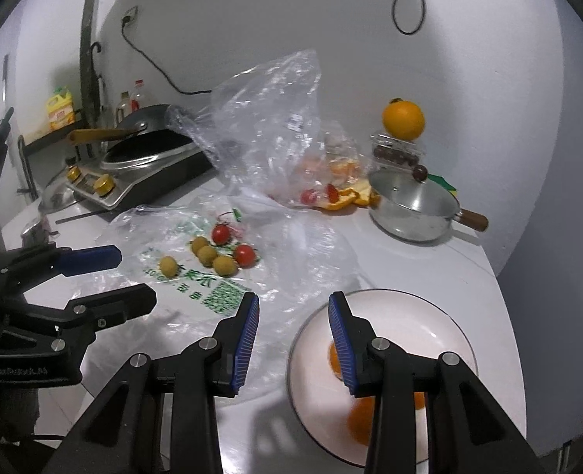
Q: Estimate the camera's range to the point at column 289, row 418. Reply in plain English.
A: In this image, the depth of the point at column 289, row 418 is roughly 15.3 centimetres.
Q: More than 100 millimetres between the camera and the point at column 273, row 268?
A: yes
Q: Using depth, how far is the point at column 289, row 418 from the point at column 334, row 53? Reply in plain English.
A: The direct distance between the point at column 289, row 418 and the point at column 334, row 53 works out to 69.7 centimetres.
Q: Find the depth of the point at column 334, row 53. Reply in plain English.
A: Looking through the camera, the point at column 334, row 53 is about 47.0 centimetres away.
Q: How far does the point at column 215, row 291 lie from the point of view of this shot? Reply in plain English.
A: Seen from the camera, the point at column 215, row 291 lies at a depth of 26.5 centimetres.
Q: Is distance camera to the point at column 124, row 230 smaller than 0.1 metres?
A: no
